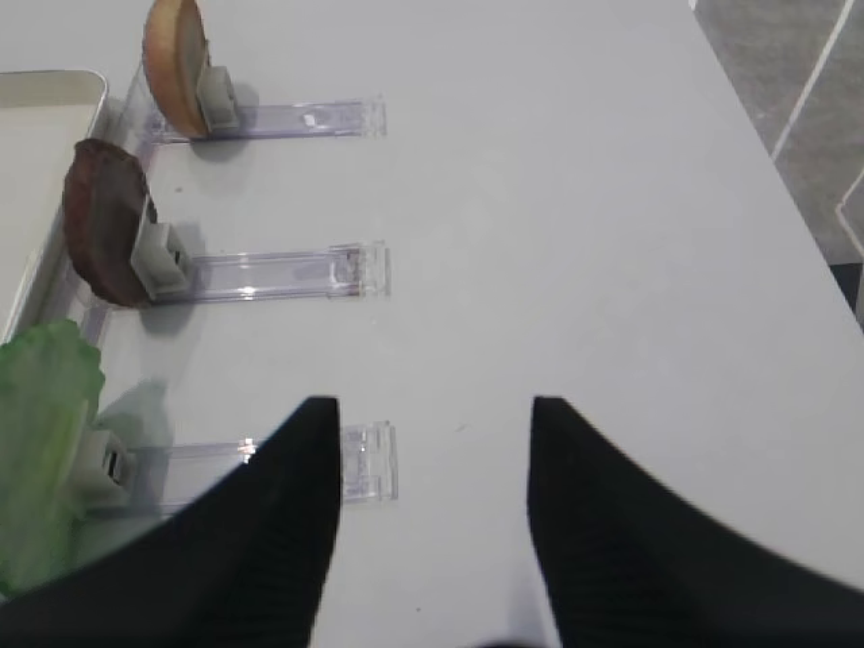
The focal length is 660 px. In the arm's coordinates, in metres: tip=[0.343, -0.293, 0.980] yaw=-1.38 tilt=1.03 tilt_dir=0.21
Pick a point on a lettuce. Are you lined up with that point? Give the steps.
Lettuce: at (47, 447)
Going straight down, the gripper lands: below the image
Error right in the image ≈ -0.164 m
Error up in the image ≈ 0.065 m
Image right, in the arm's axes = (cos(yaw), sin(yaw)) = (cos(-1.38), sin(-1.38)) = (0.190, -0.982)
Image up, in the arm's axes = (-sin(yaw), cos(yaw)) = (0.982, 0.190)
Move = error right × image right + error up × image up = -0.164 × (0.190, -0.982) + 0.065 × (0.982, 0.190) = (0.033, 0.173) m
Target = tip + move = (0.343, -0.293) + (0.033, 0.173) = (0.376, -0.120) m
Distance to move = √(0.033² + 0.173²) = 0.176 m
Lined up (within 0.02 m)? 0.176 ≥ 0.02, so no
